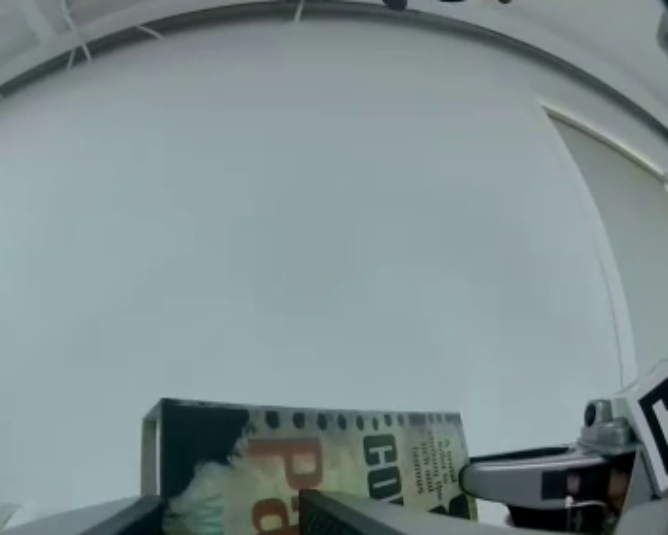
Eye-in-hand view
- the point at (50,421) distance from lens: 36 cm
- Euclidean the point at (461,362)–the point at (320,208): 46 cm
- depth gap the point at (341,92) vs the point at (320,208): 22 cm
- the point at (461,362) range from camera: 60 cm
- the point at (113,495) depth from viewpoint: 33 cm
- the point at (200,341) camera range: 52 cm
